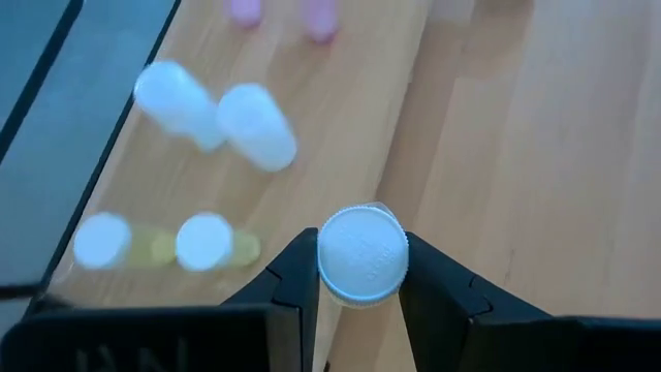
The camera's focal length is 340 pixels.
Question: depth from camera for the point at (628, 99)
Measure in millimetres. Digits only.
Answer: 264

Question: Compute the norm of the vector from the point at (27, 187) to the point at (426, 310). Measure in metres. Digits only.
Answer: 1.651

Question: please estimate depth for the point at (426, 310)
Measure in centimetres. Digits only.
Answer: 7.5

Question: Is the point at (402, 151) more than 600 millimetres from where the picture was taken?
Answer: no

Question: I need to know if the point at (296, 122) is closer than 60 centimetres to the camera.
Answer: yes

